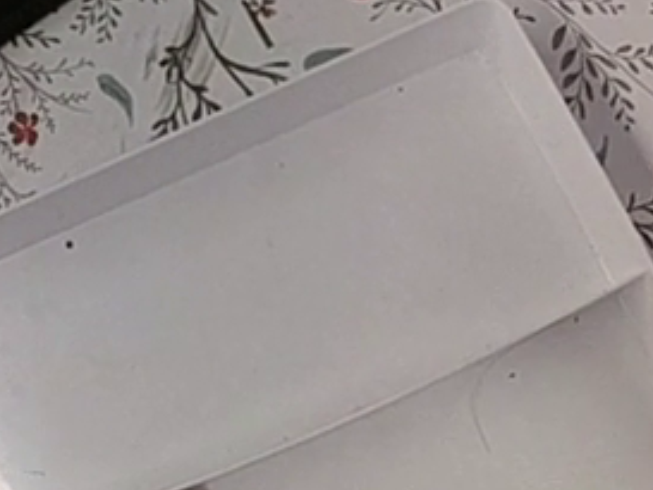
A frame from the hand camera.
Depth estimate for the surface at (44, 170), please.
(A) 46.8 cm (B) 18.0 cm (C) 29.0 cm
C
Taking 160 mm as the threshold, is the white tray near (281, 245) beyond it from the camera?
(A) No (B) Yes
B
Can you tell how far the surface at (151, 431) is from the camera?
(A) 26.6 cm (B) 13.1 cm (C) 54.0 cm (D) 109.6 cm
A
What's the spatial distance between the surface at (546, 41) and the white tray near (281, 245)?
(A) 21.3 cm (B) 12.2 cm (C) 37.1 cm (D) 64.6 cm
B
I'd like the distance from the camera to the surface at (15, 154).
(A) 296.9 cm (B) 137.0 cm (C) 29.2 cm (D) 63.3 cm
C
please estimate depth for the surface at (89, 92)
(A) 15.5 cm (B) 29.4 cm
B
